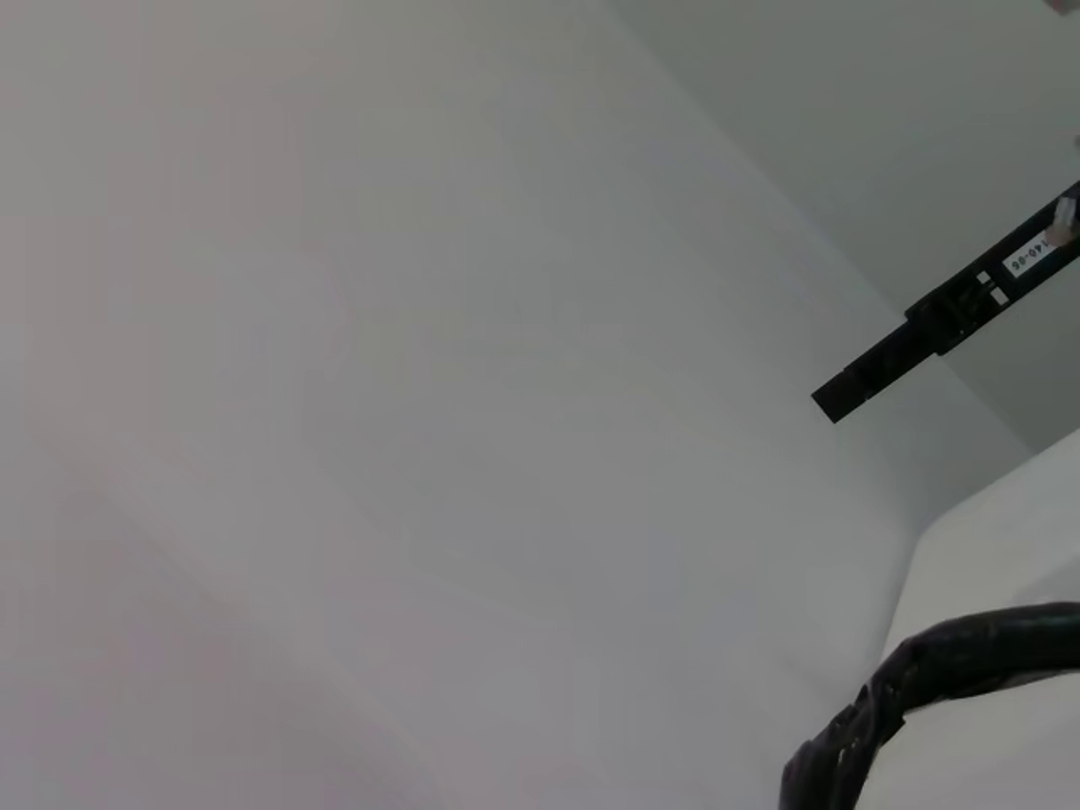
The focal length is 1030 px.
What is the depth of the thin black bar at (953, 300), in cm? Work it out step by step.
Real size ~ 4.0 cm
Opposite edges: (941, 284), (976, 330)
Size in pixels = sqrt((976 - 941)**2 + (330 - 284)**2) = 58 px
Distance = focal length * real size / size in pixels = 1030 * 4.0 / 58 = 71.0 cm
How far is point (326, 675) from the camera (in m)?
0.422
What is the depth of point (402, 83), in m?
0.698
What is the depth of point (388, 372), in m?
0.541
